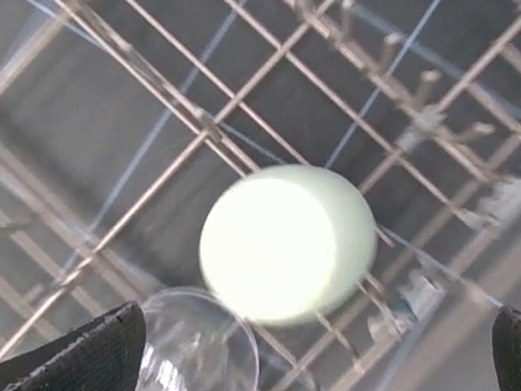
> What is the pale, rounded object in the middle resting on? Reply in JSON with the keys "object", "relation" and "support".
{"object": "pale greenish-white rounded object", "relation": "on", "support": "wire rack"}
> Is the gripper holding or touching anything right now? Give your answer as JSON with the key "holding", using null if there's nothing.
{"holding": null}
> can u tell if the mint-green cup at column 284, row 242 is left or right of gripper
left
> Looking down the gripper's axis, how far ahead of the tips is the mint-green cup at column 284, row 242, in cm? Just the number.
5.8
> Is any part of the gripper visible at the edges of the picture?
Yes, dark parts at the lower corners.
